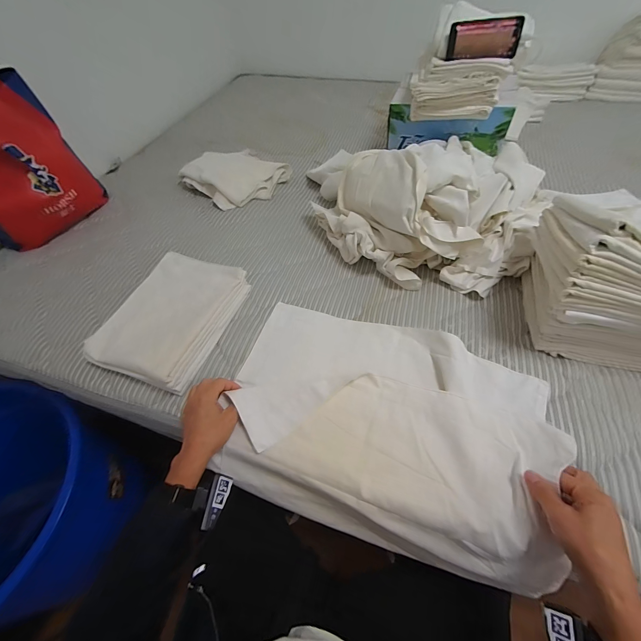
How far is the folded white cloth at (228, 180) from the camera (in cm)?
92.1
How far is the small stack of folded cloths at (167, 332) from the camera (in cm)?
60.6
